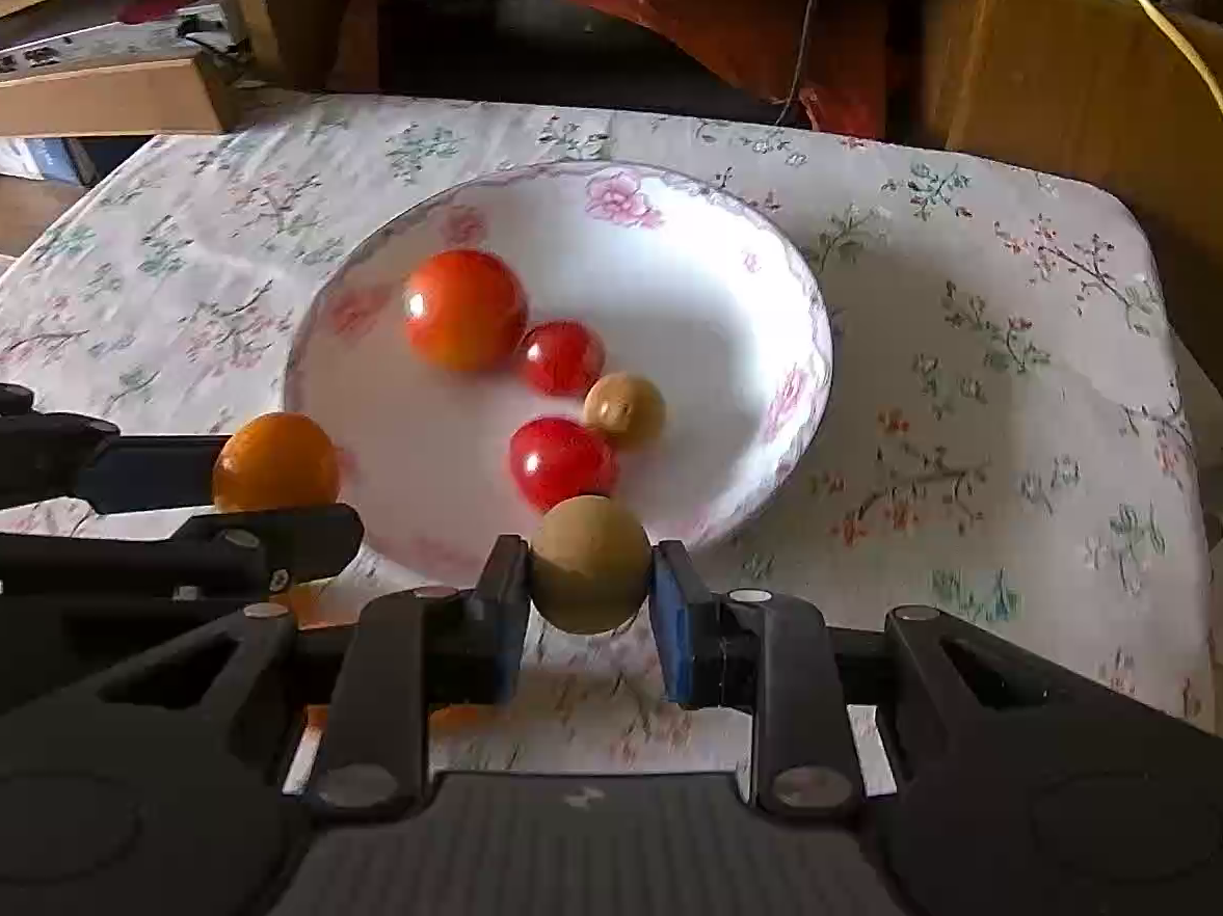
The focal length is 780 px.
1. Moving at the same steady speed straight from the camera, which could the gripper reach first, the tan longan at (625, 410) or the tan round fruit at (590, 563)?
the tan round fruit
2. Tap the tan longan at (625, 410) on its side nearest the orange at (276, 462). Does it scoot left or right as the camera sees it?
right
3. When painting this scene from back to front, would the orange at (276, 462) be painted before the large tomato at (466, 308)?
no
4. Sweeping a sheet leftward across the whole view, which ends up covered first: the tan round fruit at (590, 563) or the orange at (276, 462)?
the tan round fruit
